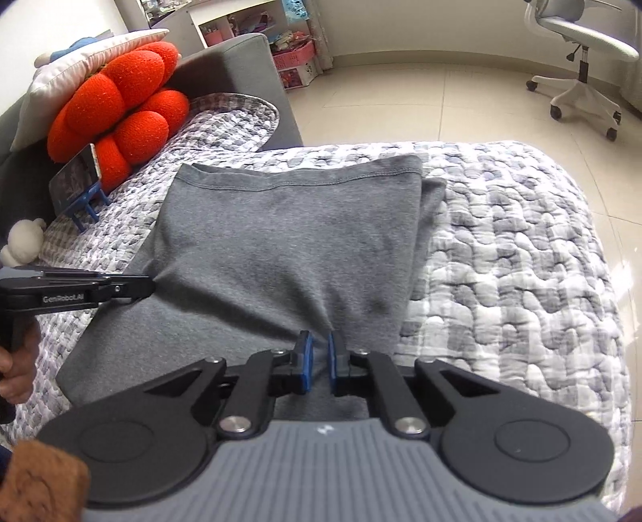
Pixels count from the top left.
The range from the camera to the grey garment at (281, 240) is 21.3 cm.
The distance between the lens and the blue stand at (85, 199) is 39.2 cm.
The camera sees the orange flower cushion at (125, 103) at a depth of 43.5 cm.
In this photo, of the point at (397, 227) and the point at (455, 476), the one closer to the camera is the point at (455, 476).
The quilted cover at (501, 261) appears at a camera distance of 17.8 cm.
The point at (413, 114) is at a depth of 111.9 cm.
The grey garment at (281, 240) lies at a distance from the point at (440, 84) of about 155.8 cm.
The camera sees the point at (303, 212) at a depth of 22.7 cm.
